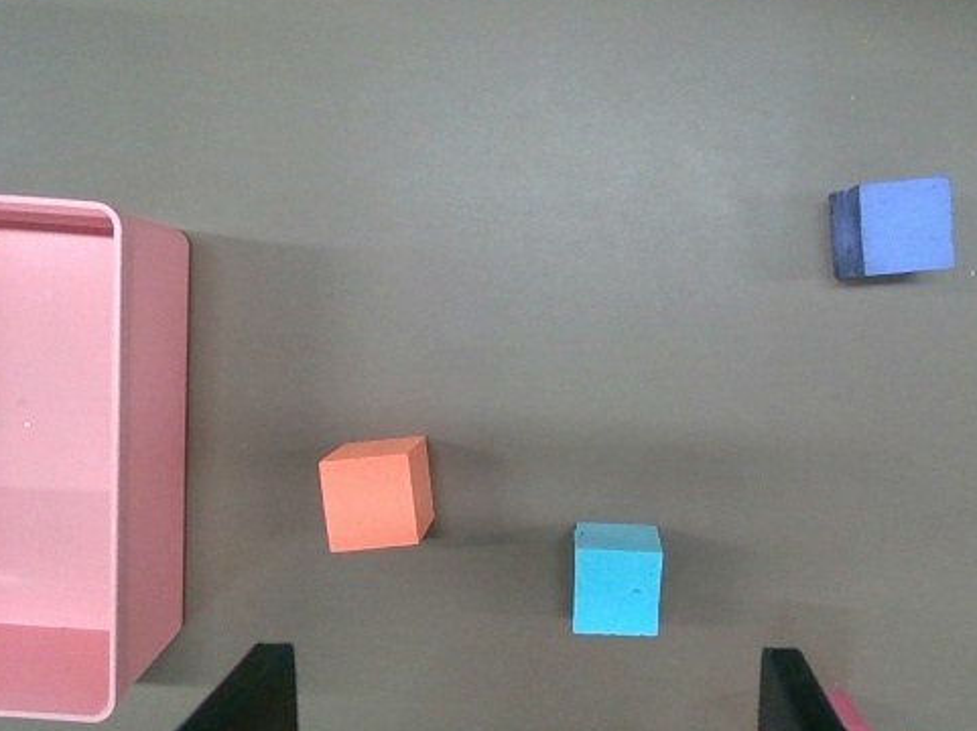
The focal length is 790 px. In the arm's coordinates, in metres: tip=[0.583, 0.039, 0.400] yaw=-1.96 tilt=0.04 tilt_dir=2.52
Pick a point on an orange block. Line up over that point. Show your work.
Orange block: pixel (378, 490)
Where the gripper would land: (572, 381)
Error right in the image ≈ -0.128 m
Error up in the image ≈ -0.060 m
Image right, in the arm's axes = (cos(yaw), sin(yaw)) = (cos(-1.96), sin(-1.96)) = (-0.379, -0.925)
Image up, in the arm's axes = (-sin(yaw), cos(yaw)) = (0.925, -0.379)
Move = error right × image right + error up × image up = -0.128 × (-0.379, -0.925) + (-0.060) × (0.925, -0.379) = (-0.007, 0.141) m
Target = tip + move = (0.583, 0.039) + (-0.007, 0.141) = (0.576, 0.180) m
Length of the move = √((-0.007)² + 0.141²) = 0.141 m
Already lined up (within 0.02 m)? 0.141 ≥ 0.02, so no
